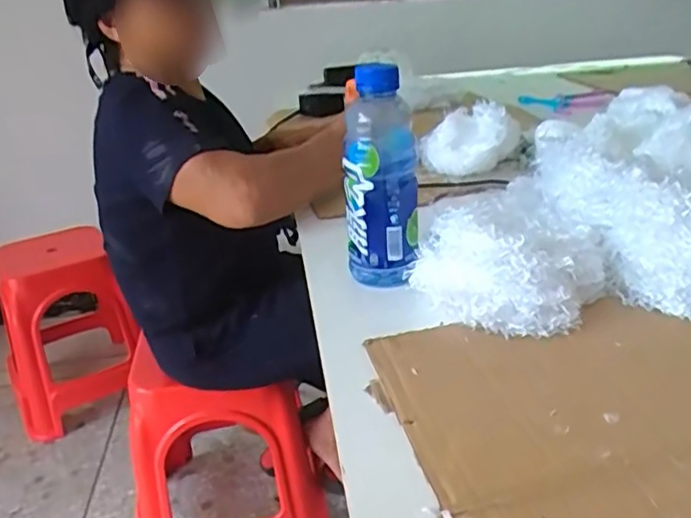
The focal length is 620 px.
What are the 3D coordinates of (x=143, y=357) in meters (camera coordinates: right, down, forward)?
(-0.372, 0.181, 1.139)

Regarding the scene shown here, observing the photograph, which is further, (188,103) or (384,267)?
(188,103)

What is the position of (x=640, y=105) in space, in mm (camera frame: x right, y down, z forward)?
(512, -266, 1073)

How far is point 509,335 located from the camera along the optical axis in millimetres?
518

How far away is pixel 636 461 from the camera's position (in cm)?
38.4

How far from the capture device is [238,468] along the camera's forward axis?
62.40 inches

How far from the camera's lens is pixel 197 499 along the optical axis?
5.048 ft

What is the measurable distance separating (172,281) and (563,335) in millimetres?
653

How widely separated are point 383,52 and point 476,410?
6.098ft

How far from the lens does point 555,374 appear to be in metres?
0.469

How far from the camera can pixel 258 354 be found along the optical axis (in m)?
0.961

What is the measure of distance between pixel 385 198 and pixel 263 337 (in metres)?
0.430

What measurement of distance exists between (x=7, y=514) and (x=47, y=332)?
2.610 ft

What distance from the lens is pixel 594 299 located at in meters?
0.564

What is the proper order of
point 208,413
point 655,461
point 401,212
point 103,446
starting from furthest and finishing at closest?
point 103,446 > point 208,413 > point 401,212 > point 655,461

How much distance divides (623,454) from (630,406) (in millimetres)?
51

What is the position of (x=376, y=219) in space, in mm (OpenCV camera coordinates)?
(30, -39, 609)

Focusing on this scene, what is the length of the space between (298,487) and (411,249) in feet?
2.649

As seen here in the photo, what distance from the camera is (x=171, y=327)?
1.010m

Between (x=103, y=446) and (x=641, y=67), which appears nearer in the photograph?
(x=103, y=446)

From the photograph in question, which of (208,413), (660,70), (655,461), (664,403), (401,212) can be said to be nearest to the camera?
(655,461)

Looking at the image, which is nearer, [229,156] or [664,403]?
[664,403]

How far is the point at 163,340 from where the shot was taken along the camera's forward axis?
101.9 centimetres
